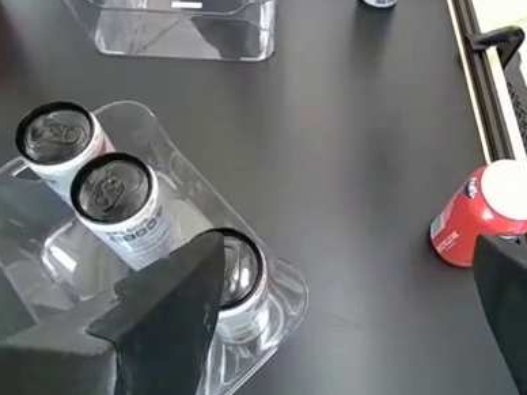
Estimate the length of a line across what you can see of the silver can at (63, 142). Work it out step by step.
Actual size ≈ 5.6 cm
Endpoints: (34, 171), (92, 114)
Size in pixels = √((92 - 34)² + (171 - 114)²) = 81 px
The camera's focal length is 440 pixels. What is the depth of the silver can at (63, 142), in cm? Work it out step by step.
Depth = focal length · actual size / size in pixels = 440 · 5.6 / 81 = 30.4 cm
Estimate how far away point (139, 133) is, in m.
0.415
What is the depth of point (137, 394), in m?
0.065
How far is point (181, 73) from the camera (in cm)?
54.2
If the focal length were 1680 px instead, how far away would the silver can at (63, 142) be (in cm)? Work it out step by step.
Depth = focal length · actual size / size in pixels = 1680 · 5.6 / 81 = 116.1 cm
